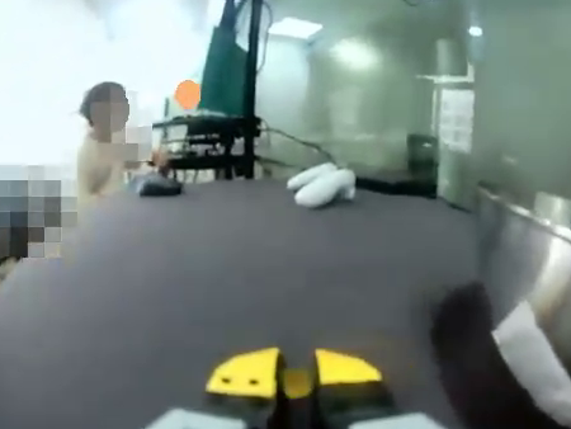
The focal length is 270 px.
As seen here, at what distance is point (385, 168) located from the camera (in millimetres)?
698

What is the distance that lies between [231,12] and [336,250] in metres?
0.626

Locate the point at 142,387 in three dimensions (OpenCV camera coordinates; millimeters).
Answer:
(-68, 79, 91)

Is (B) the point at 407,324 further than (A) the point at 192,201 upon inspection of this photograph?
No

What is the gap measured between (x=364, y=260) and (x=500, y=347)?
0.158 metres

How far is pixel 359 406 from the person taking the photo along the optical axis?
2.31 inches

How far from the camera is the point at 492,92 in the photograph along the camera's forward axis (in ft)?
1.166

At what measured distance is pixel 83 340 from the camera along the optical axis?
0.364ft

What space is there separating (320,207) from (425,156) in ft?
1.109

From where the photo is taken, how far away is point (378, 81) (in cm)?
65.9

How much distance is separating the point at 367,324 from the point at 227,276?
11.1cm

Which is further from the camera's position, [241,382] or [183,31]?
[183,31]

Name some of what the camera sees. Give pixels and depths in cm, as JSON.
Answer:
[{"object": "yellow QQ candy", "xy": [295, 383], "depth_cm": 10.2}]

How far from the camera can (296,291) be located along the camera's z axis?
0.182m

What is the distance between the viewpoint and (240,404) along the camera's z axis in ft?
0.203

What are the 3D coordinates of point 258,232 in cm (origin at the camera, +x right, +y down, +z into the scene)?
(-3.1, 2.0, 29.8)

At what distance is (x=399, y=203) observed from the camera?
45.9cm

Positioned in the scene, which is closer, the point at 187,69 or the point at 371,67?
the point at 371,67
